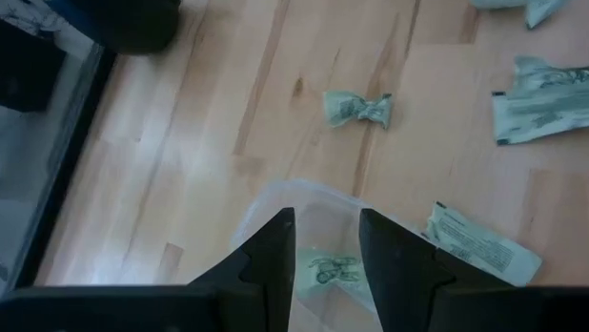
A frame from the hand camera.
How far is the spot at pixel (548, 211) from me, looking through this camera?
6.7 in
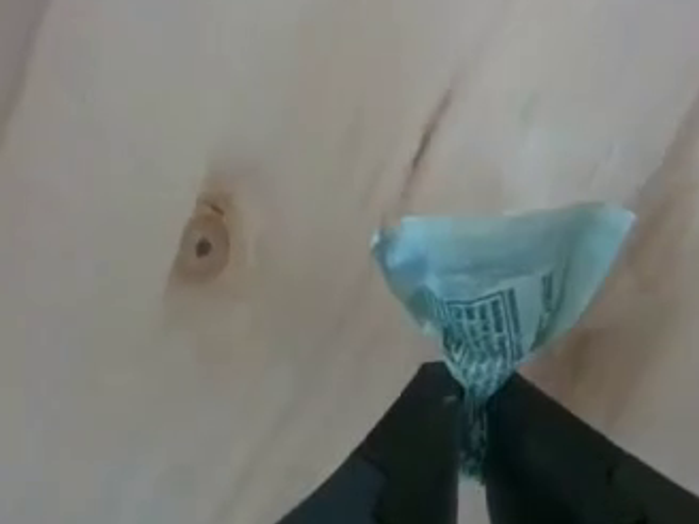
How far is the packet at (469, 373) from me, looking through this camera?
3.9 in
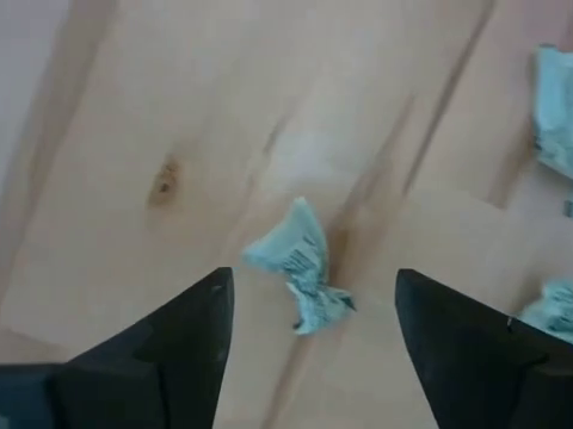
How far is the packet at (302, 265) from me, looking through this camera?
5.6 in
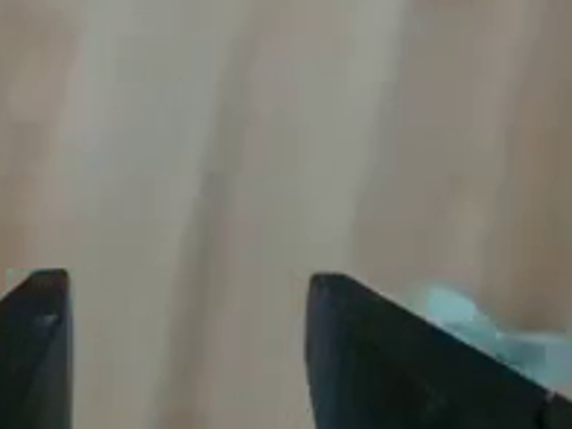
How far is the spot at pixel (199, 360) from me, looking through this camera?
10.2 in
